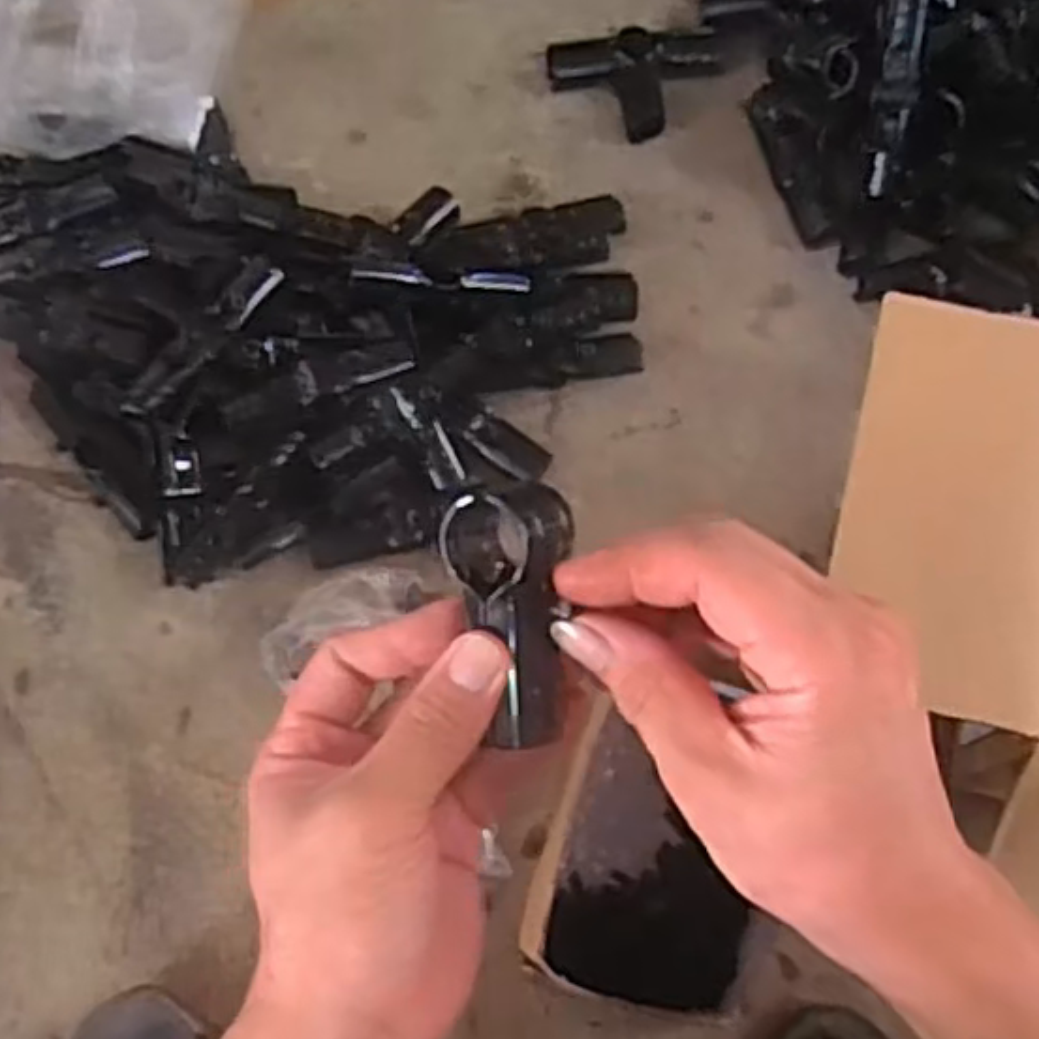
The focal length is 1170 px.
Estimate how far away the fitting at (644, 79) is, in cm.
86.9
